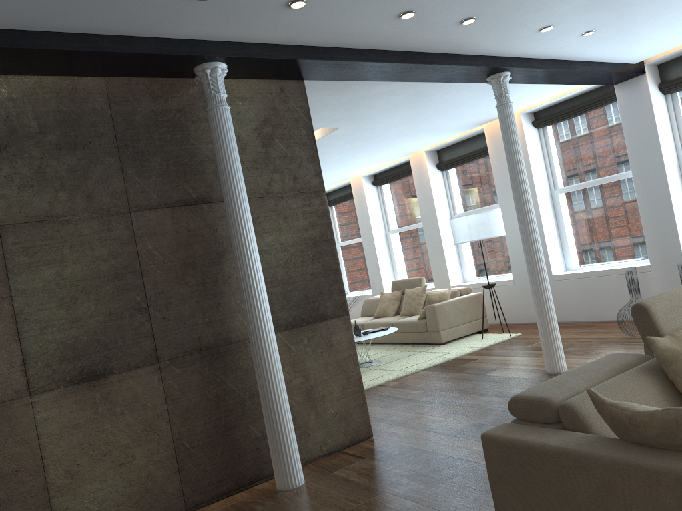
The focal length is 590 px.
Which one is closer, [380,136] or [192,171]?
[192,171]

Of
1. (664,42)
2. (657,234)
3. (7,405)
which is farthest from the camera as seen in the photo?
(657,234)

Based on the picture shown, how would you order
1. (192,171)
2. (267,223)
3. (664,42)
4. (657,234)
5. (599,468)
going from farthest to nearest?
(657,234)
(664,42)
(267,223)
(192,171)
(599,468)

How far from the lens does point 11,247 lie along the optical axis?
3.46 m

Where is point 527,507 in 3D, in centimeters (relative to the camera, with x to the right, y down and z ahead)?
(74, 100, 234)

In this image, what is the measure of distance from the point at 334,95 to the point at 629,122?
12.4 feet

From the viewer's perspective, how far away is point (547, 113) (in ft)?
27.1

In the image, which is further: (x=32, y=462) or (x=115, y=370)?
(x=115, y=370)

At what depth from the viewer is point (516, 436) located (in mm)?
2380

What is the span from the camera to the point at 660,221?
694cm

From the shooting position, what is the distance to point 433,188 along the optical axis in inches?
394

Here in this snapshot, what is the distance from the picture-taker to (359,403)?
4.65 m

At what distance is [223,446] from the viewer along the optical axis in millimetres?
4014

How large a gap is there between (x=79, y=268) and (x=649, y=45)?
19.0 ft

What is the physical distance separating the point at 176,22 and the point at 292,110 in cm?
130

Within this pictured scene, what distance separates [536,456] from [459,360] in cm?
482

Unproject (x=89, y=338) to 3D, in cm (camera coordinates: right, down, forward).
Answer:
(-155, 51, 363)

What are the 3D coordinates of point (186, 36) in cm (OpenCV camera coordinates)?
(-97, -138, 372)

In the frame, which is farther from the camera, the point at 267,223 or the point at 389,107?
the point at 389,107

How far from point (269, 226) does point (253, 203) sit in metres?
0.20

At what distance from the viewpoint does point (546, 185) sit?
8.43 m

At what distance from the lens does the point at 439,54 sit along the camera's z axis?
4987 mm

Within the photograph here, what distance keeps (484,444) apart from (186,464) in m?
2.20
